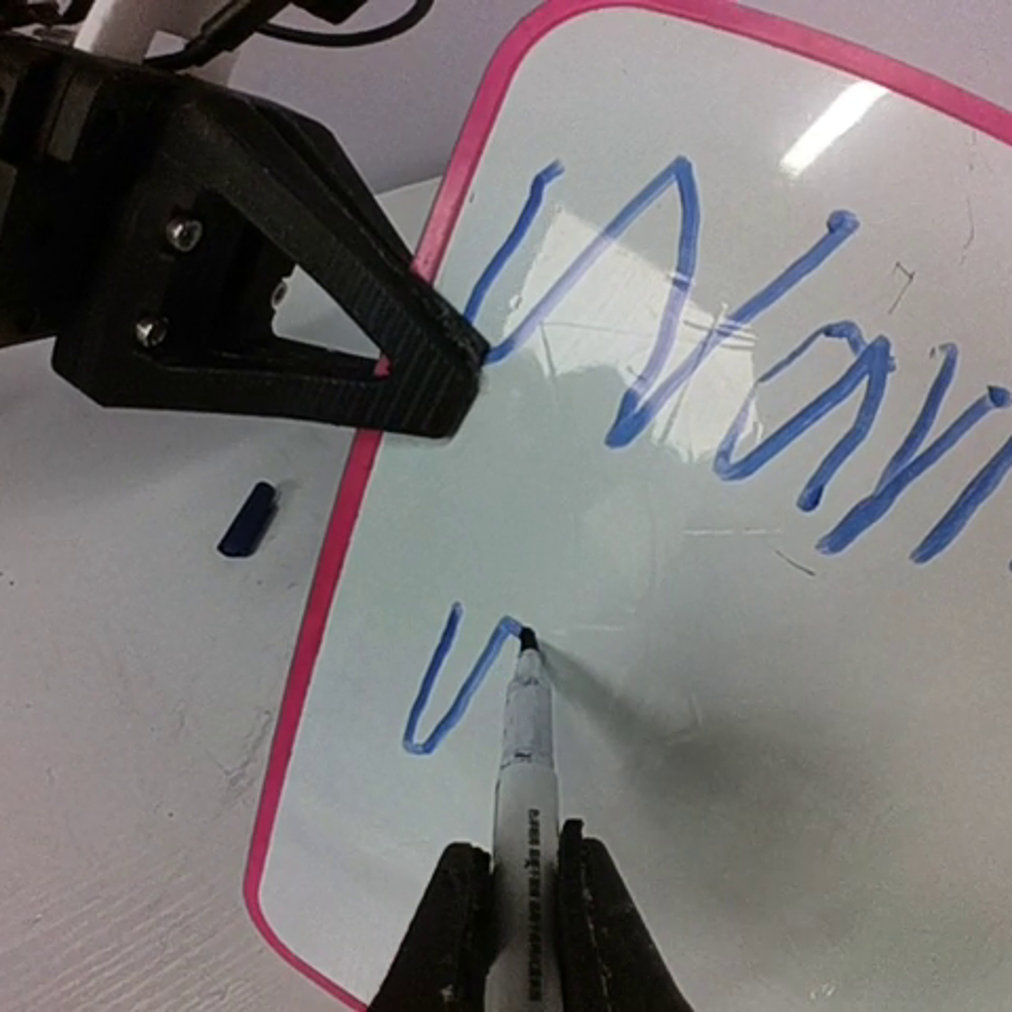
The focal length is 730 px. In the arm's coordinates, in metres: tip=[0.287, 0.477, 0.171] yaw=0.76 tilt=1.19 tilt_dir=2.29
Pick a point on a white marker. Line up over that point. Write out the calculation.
White marker: pixel (526, 762)
Where the gripper would land: (534, 870)
Gap right in the picture ≈ 0.000 m
Gap up in the picture ≈ 0.018 m
Picture right, in the arm's axes = (cos(yaw), sin(yaw)) = (cos(0.76), sin(0.76)) = (0.725, 0.689)
Picture up, in the arm's axes = (-sin(yaw), cos(yaw)) = (-0.689, 0.725)
Move = gap right · picture right + gap up · picture up = 0.000 · (0.725, 0.689) + 0.018 · (-0.689, 0.725) = (-0.012, 0.013) m
New position = tip + move = (0.287, 0.477) + (-0.012, 0.013) = (0.275, 0.490) m
Distance to move = √((-0.012)² + 0.013²) = 0.018 m
Already lined up (within 0.02 m)? 0.018 < 0.02, so yes
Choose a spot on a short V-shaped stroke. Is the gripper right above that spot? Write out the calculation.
Short V-shaped stroke: pixel (429, 686)
Where the gripper would land: (534, 870)
Gap right in the picture ≈ -0.017 m
Gap up in the picture ≈ 0.048 m
Picture right, in the arm's axes = (cos(yaw), sin(yaw)) = (cos(0.76), sin(0.76)) = (0.725, 0.689)
Picture up, in the arm's axes = (-sin(yaw), cos(yaw)) = (-0.689, 0.725)
Move = gap right · picture right + gap up · picture up = -0.017 · (0.725, 0.689) + 0.048 · (-0.689, 0.725) = (-0.045, 0.023) m
New position = tip + move = (0.287, 0.477) + (-0.045, 0.023) = (0.242, 0.500) m
Distance to move = √((-0.045)² + 0.023²) = 0.051 m
Lined up (within 0.02 m)? 0.051 ≥ 0.02, so no
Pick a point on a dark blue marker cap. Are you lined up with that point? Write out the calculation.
Dark blue marker cap: pixel (245, 521)
Where the gripper would land: (534, 870)
Gap right in the picture ≈ -0.117 m
Gap up in the picture ≈ 0.196 m
Picture right, in the arm's axes = (cos(yaw), sin(yaw)) = (cos(0.76), sin(0.76)) = (0.725, 0.689)
Picture up, in the arm's axes = (-sin(yaw), cos(yaw)) = (-0.689, 0.725)
Move = gap right · picture right + gap up · picture up = -0.117 · (0.725, 0.689) + 0.196 · (-0.689, 0.725) = (-0.220, 0.061) m
New position = tip + move = (0.287, 0.477) + (-0.220, 0.061) = (0.067, 0.538) m
Distance to move = √((-0.220)² + 0.061²) = 0.228 m
Lined up (within 0.02 m)? 0.228 ≥ 0.02, so no
